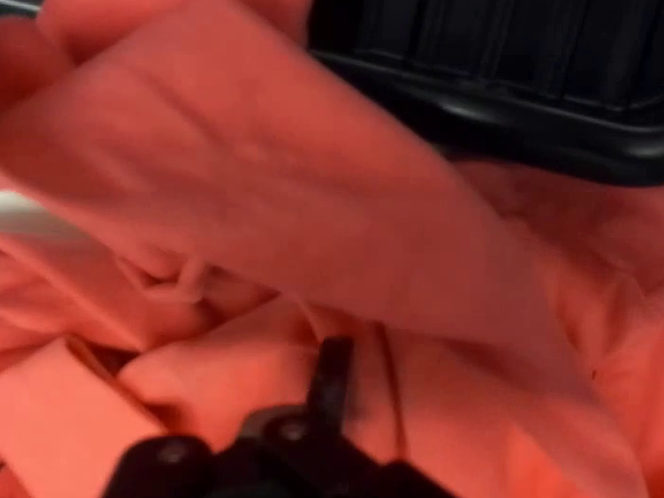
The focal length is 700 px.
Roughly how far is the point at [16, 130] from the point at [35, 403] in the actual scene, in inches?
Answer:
3.4 inches.
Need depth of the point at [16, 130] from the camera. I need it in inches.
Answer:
5.4 inches.
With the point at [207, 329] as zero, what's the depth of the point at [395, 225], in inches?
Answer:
-2.0 inches.
